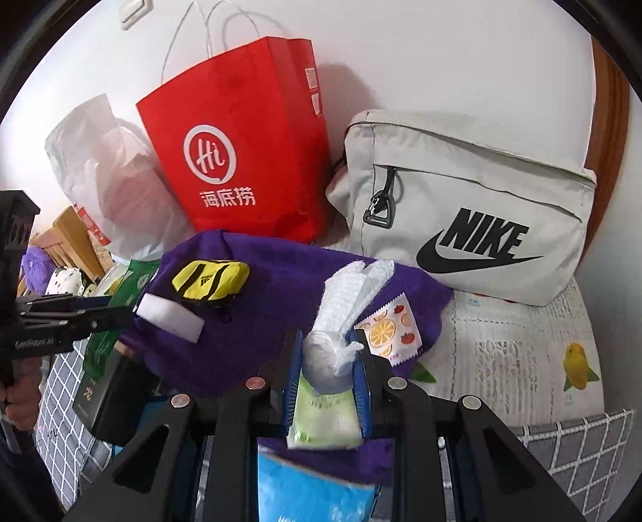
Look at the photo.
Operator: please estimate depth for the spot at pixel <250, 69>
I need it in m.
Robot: The camera is 0.171 metres from the spot at pixel <250, 69>.
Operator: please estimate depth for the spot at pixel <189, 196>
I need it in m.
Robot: The camera is 0.321 metres from the spot at pixel <189, 196>.
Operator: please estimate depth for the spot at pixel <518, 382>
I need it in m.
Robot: The camera is 0.173 metres from the spot at pixel <518, 382>.
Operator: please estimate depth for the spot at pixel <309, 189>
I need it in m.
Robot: The camera is 0.286 metres from the spot at pixel <309, 189>.
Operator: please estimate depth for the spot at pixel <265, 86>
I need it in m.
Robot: The camera is 0.184 metres from the spot at pixel <265, 86>.
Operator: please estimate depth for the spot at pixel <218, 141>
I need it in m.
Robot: The camera is 0.238 metres from the spot at pixel <218, 141>.
